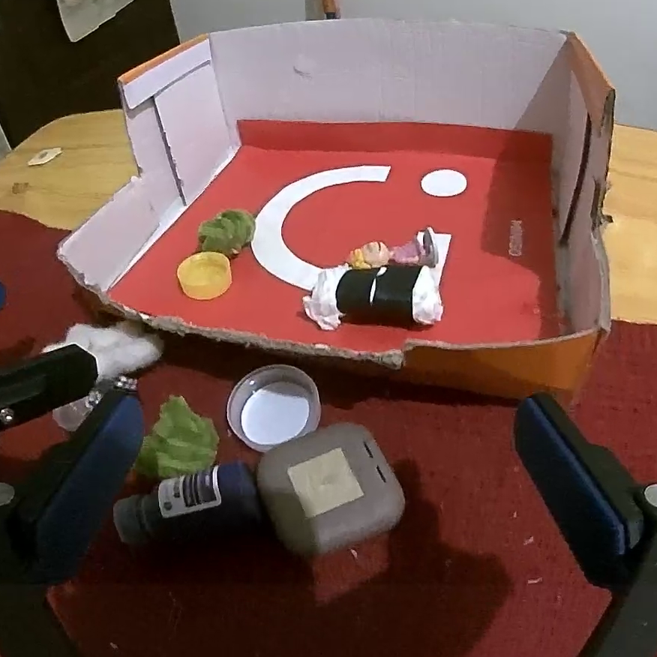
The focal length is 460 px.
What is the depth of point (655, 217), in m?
0.270
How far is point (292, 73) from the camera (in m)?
0.340
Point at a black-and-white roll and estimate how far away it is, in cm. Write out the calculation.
Location: (389, 295)
Edges: (304, 299), (438, 292)
Apparent size = √((438 − 304)² + (299 − 292)²) = 134 px
Physical size ≈ 6.4 cm
Depth = focal length × physical size ÷ apparent size = 460 × 6.4 ÷ 134 = 22.0 cm
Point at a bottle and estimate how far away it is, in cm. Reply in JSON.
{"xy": [214, 502], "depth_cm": 14.7}
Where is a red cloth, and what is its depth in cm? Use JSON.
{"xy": [418, 644], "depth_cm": 11.9}
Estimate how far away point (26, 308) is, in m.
0.281
